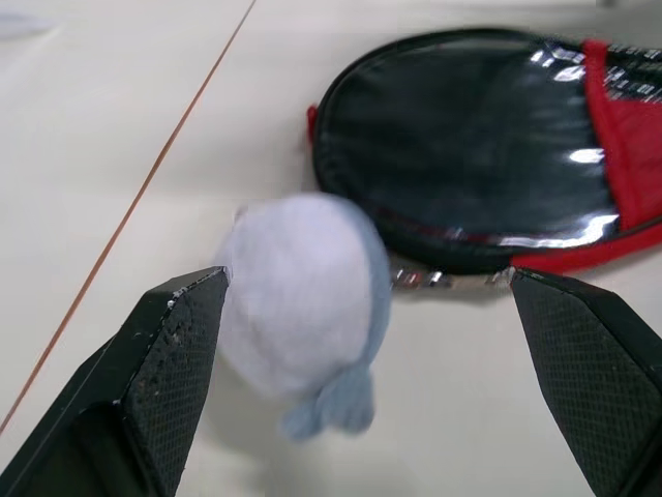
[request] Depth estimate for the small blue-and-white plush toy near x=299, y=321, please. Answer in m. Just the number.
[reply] 0.132
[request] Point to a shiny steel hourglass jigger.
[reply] can't see any shiny steel hourglass jigger
